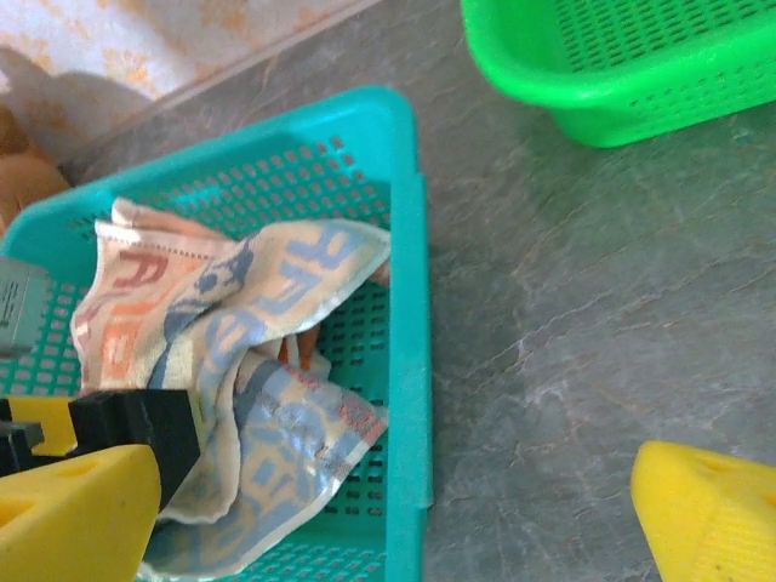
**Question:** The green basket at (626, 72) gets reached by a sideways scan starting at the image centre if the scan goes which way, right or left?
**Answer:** right

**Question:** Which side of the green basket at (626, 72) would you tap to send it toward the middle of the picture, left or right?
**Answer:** right

